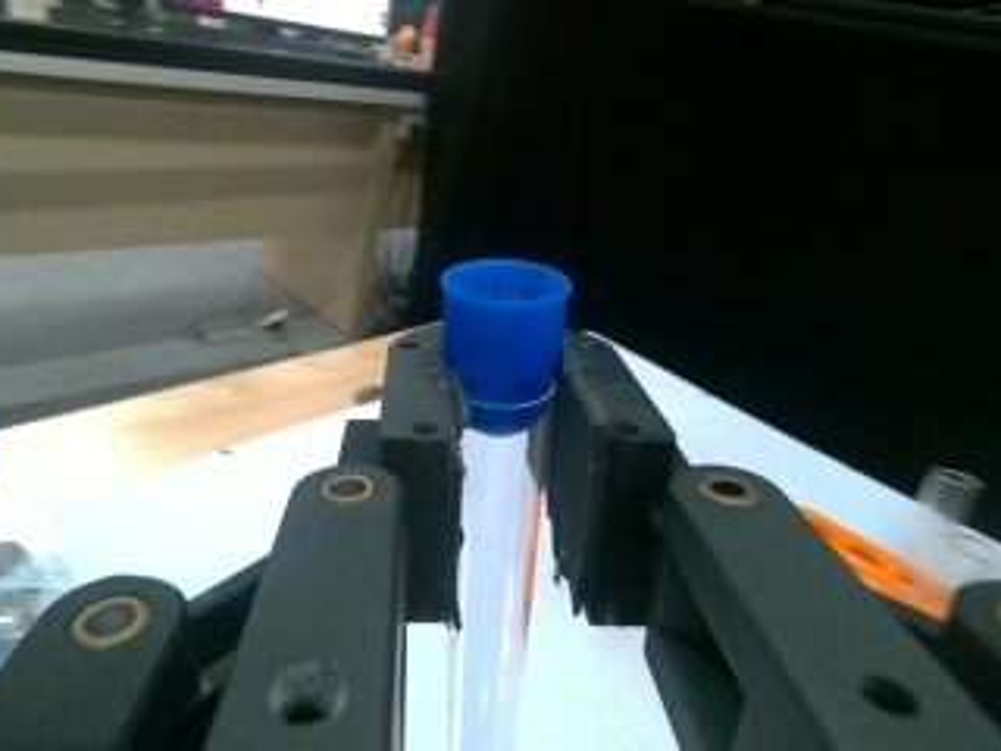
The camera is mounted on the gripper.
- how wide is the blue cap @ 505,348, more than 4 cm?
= nope
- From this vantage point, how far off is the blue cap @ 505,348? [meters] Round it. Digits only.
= 0.10
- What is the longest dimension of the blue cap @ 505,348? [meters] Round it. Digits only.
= 0.03
